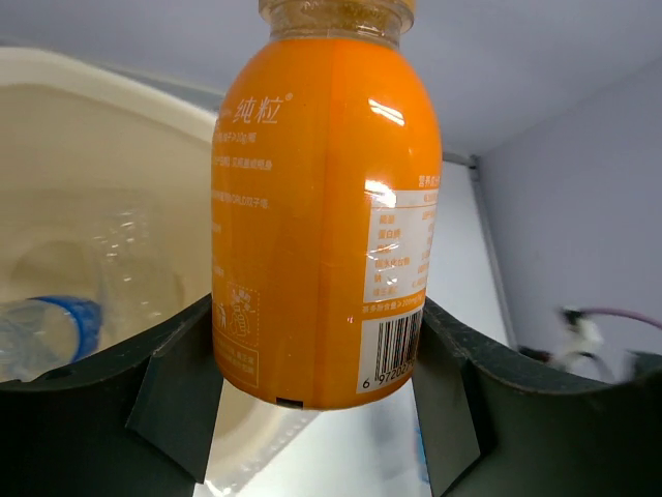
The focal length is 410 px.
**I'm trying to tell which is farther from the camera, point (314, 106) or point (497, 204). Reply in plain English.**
Between point (314, 106) and point (497, 204), the more distant from the lens is point (497, 204).

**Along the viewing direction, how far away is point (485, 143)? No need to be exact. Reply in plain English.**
The z-distance from the camera to point (485, 143) is 852 mm.

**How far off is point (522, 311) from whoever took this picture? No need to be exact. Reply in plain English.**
The depth of point (522, 311) is 813 mm.

